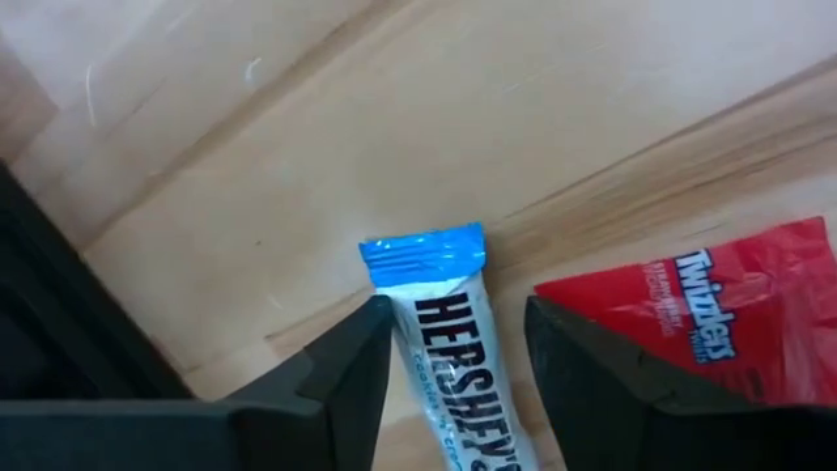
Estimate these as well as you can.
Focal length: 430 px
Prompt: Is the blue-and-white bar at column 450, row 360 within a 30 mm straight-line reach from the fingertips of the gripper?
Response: yes

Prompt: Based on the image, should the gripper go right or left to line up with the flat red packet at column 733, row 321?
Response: right

